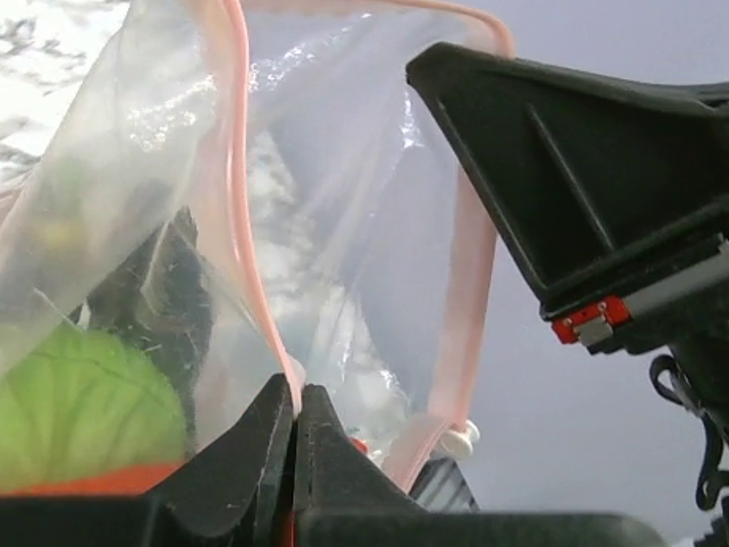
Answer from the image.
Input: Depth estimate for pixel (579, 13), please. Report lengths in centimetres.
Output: Approximately 71.6cm.
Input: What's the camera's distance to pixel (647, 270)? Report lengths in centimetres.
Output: Approximately 17.2cm.
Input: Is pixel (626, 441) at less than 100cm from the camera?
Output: Yes.
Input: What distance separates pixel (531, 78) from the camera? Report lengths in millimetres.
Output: Approximately 182mm.
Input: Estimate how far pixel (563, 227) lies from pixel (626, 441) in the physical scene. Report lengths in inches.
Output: Approximately 26.9in.
